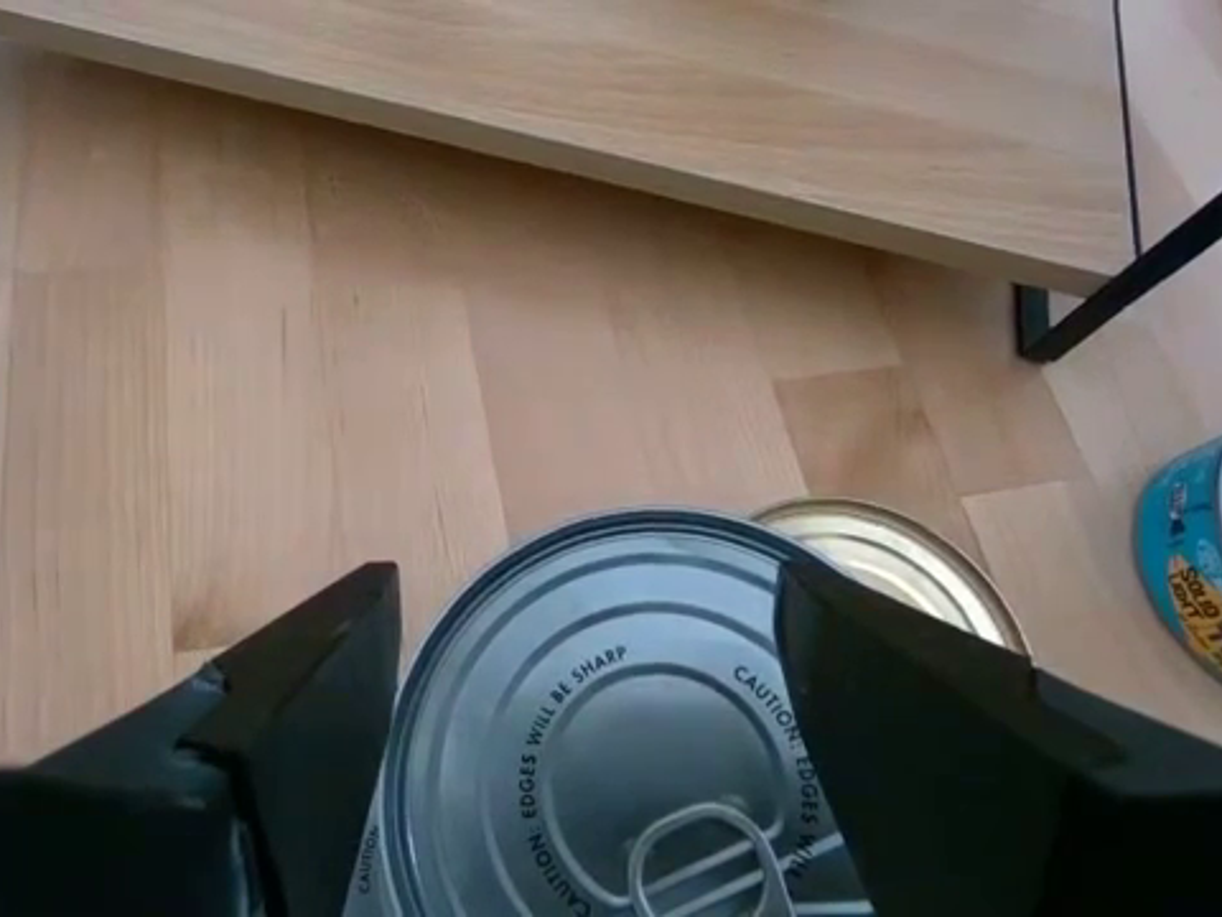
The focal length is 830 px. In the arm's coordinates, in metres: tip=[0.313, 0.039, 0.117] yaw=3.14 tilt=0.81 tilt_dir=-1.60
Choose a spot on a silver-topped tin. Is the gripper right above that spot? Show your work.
Silver-topped tin: at (627, 739)
Where the gripper would land: (567, 646)
Error right in the image ≈ 0.009 m
Error up in the image ≈ -0.015 m
Image right, in the arm's axes = (cos(yaw), sin(yaw)) = (cos(3.14), sin(3.14)) = (-1.000, 0.002)
Image up, in the arm's axes = (-sin(yaw), cos(yaw)) = (-0.002, -1.000)
Move = error right * image right + error up * image up = 0.009 * (-1.000, 0.002) + (-0.015) * (-0.002, -1.000) = (-0.009, 0.015) m
Target = tip + move = (0.313, 0.039) + (-0.009, 0.015) = (0.304, 0.054) m
Distance to move = sqrt((-0.009)^2 + 0.015^2) = 0.017 m
Lined up (within 0.02 m)? 0.017 < 0.02, so yes
